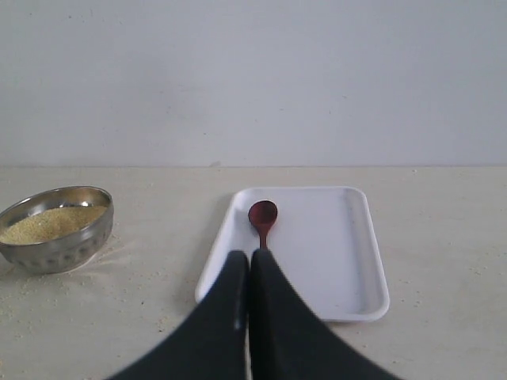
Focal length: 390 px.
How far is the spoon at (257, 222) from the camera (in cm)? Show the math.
Physical span ≈ 3.4 cm
Opposite edges: (248, 219), (272, 227)
Span in pixels = √((272 - 248)² + (227 - 219)²) = 25 px
Distance = focal length × physical span / span in pixels = 390 × 3.4 / 25 = 53.0 cm
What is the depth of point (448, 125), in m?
0.613
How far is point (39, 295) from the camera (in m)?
0.446
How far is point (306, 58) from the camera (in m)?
0.599
